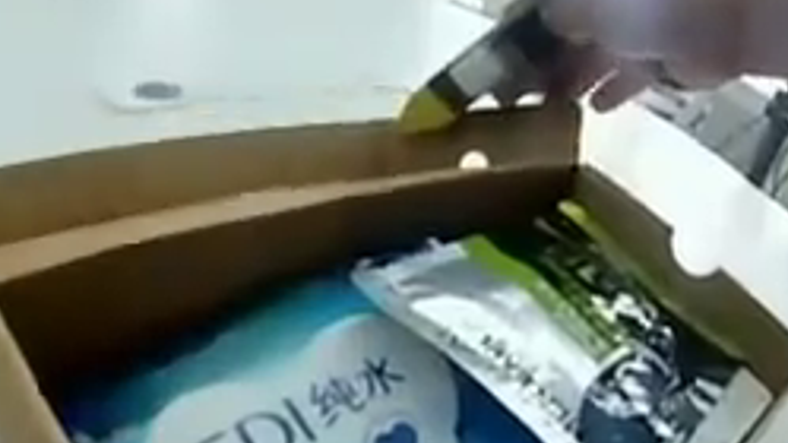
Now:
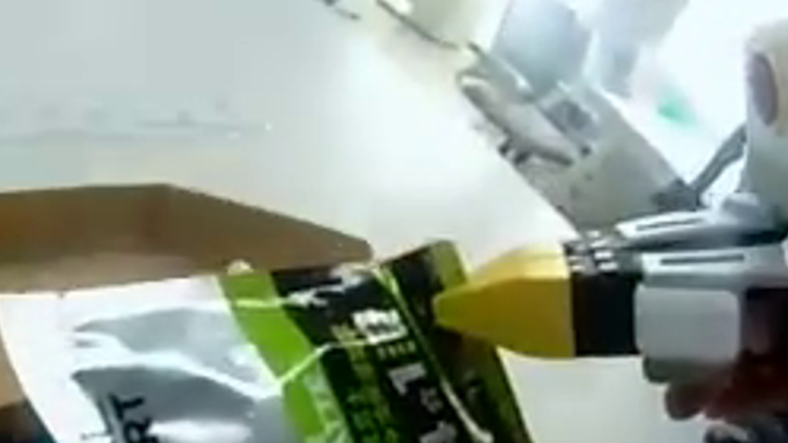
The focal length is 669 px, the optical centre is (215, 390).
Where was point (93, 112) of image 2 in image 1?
[279, 80]
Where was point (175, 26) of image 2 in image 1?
[313, 17]
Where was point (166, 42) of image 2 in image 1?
[312, 29]
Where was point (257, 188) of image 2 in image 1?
hidden
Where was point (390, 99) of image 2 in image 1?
hidden
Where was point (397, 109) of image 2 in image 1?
hidden
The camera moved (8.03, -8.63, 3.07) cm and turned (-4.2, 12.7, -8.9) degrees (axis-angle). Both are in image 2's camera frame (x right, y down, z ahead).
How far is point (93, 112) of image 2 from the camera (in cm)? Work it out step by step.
Same point in image 1: (279, 80)
Lens distortion: too large to triangulate
Depth by eye: about 49.1 cm
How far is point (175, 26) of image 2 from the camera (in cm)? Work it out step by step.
Same point in image 1: (313, 17)
Lens distortion: too large to triangulate
Depth by eye: about 66.9 cm
